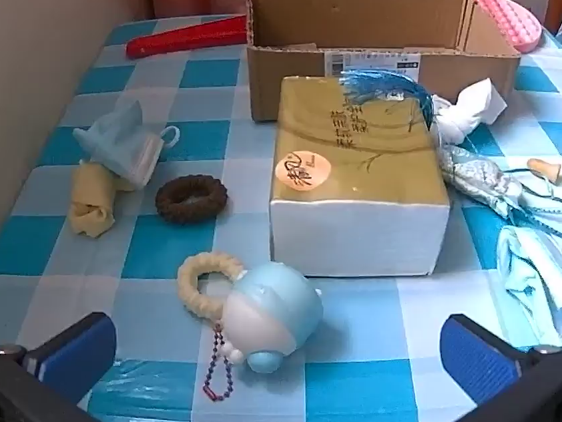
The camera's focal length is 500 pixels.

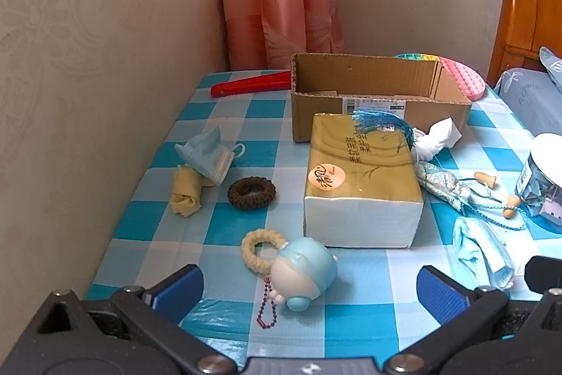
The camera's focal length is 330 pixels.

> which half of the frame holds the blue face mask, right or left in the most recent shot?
right
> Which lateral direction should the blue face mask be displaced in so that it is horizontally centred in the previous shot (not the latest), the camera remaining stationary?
right
